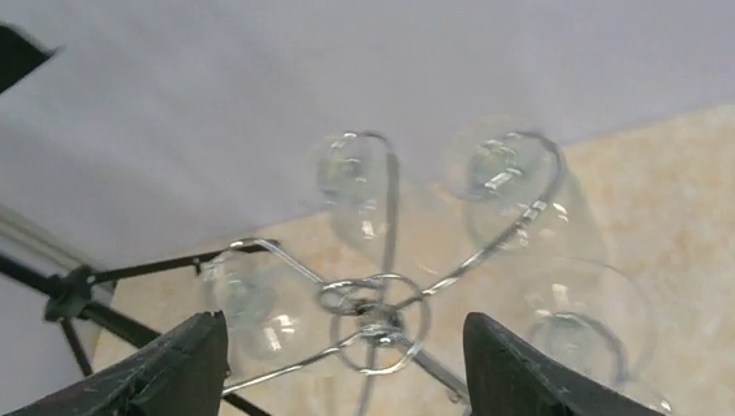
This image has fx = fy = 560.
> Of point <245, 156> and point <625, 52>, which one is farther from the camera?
Point <245, 156>
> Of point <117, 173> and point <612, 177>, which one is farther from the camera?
Point <117, 173>
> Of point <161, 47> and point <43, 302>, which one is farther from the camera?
Point <43, 302>
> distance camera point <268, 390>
About 0.710 m
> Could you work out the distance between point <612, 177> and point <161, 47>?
About 0.521 m
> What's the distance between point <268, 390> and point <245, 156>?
About 0.310 m
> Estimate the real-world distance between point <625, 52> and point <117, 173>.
About 0.668 m
